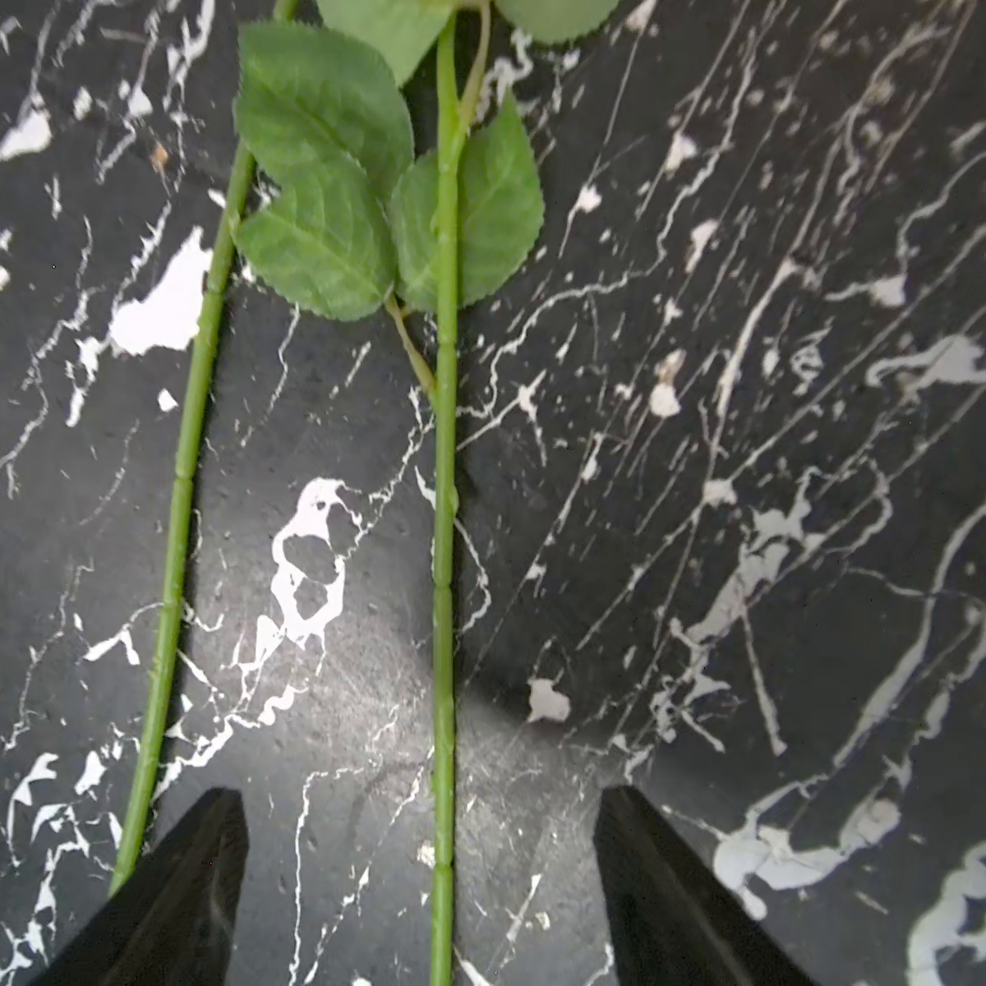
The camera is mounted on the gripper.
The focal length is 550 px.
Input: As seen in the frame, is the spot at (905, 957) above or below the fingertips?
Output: Below.
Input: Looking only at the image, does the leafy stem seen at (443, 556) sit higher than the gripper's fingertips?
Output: Yes.
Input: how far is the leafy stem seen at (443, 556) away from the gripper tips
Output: Approximately 5.9 centimetres.
